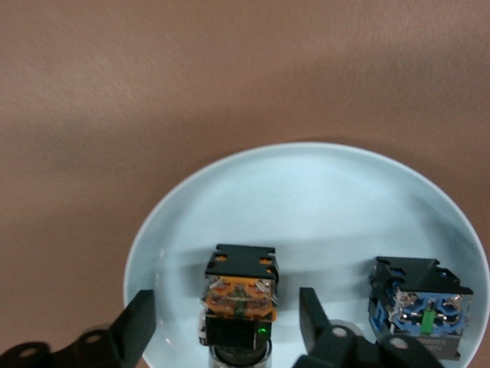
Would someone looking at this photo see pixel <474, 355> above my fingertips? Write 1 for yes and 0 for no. 0
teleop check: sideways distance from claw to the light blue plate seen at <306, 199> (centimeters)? 3.9 right
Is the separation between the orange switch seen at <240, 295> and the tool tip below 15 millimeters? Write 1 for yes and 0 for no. 0
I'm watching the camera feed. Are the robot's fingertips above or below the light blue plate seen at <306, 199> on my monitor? below
